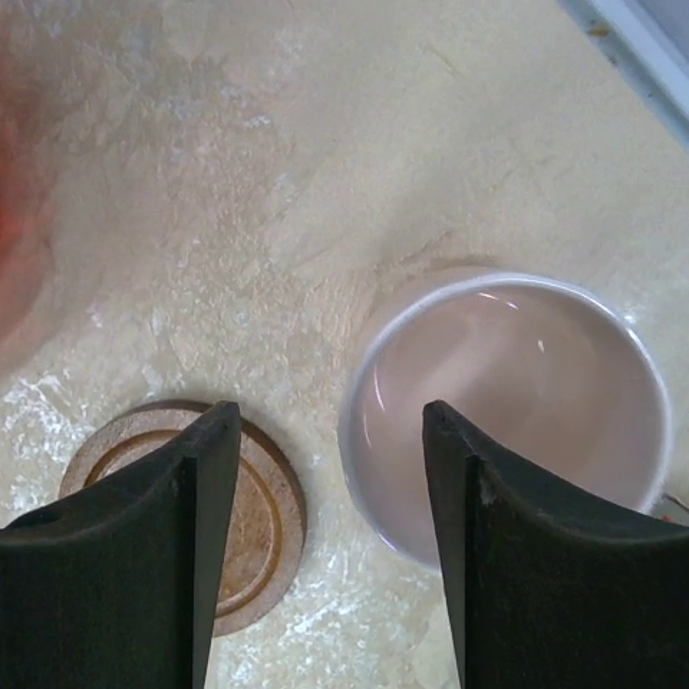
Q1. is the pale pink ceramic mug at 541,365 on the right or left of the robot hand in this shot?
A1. right

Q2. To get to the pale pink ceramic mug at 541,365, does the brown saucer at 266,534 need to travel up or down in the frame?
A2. up

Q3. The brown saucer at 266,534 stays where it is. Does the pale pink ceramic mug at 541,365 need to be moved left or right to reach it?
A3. left

